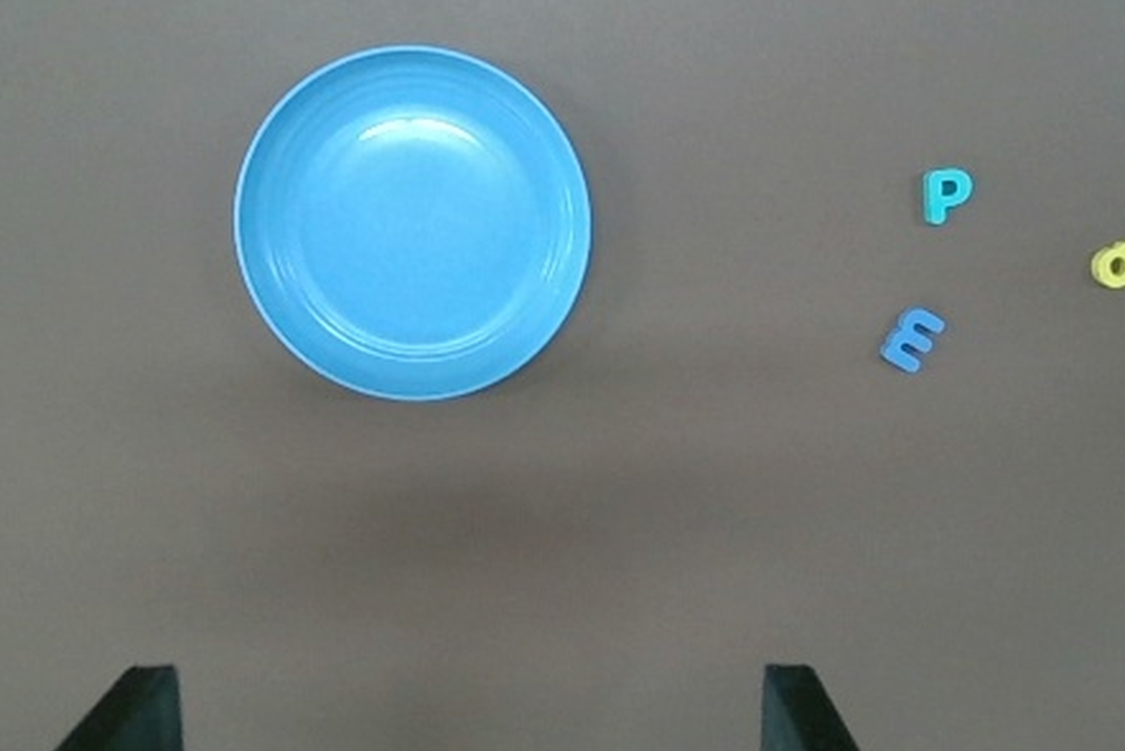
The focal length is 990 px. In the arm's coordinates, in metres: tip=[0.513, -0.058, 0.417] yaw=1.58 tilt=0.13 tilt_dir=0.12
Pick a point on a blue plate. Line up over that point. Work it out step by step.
Blue plate: pixel (413, 207)
Going straight down, the gripper lands at: (508, 269)
Offset right in the picture ≈ -0.054 m
Offset up in the picture ≈ 0.037 m
Picture right, in the arm's axes = (cos(yaw), sin(yaw)) = (cos(1.58), sin(1.58)) = (-0.009, 1.000)
Picture up, in the arm's axes = (-sin(yaw), cos(yaw)) = (-1.000, -0.009)
Move = offset right · picture right + offset up · picture up = -0.054 · (-0.009, 1.000) + 0.037 · (-1.000, -0.009) = (-0.037, -0.054) m
Target = tip + move = (0.513, -0.058) + (-0.037, -0.054) = (0.476, -0.112) m
Distance to move = √((-0.037)² + (-0.054)²) = 0.065 m
Lined up already (within 0.02 m)? 0.065 ≥ 0.02, so no
